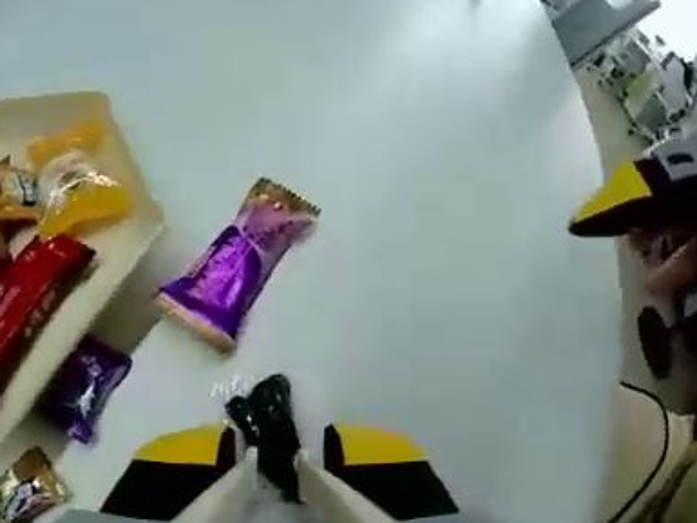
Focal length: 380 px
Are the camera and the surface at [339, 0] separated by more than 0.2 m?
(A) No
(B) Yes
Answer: B
